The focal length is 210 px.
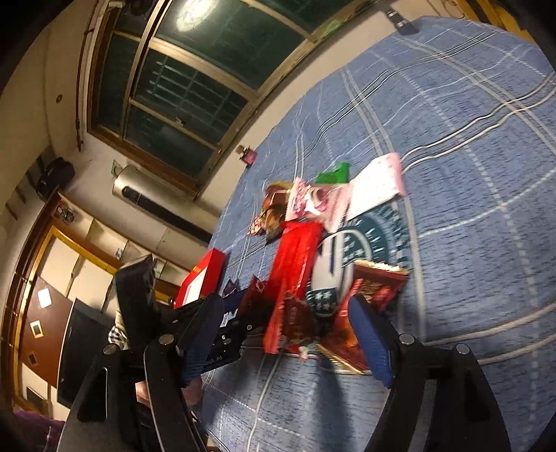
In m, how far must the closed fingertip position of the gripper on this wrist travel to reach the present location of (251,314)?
0.08

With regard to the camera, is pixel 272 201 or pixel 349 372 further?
pixel 272 201

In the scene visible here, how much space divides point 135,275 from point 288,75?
140.6cm

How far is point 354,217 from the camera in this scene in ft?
0.64

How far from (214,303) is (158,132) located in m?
2.30

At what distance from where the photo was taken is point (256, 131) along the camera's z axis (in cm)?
146.1

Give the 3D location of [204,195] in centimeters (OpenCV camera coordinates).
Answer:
(-86.0, -47.9, 219.9)

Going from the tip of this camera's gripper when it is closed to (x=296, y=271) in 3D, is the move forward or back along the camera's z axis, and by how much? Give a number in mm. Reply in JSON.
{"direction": "forward", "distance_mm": 82}

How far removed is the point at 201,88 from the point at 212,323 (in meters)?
1.95

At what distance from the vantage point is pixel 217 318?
0.340 ft

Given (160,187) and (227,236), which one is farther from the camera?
(160,187)

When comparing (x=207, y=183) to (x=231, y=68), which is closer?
(x=231, y=68)

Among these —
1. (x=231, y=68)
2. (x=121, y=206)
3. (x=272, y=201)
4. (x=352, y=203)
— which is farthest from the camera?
(x=121, y=206)

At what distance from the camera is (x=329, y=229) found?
22.0 cm

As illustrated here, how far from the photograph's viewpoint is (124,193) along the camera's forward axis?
168.6cm

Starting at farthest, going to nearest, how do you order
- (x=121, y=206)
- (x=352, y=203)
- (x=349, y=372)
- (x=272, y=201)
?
(x=121, y=206) → (x=272, y=201) → (x=352, y=203) → (x=349, y=372)

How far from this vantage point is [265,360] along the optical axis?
0.640 ft

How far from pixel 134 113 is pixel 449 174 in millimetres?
2438

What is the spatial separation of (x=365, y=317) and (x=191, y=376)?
81 mm

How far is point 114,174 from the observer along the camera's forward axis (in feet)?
5.81

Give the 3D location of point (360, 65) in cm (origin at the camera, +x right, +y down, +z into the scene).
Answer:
(14.6, -33.0, 28.4)

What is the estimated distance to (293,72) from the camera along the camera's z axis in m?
1.03

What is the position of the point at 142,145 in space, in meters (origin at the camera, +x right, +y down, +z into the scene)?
(-1.576, -1.050, 1.845)

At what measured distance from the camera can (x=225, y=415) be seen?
0.19 metres

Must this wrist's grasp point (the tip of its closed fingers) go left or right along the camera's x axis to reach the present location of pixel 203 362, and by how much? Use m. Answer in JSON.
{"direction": "left", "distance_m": 0.036}

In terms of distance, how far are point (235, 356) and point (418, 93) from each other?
1.052 feet

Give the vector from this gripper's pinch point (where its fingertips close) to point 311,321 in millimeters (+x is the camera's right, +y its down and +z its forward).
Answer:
(20, 25, 24)
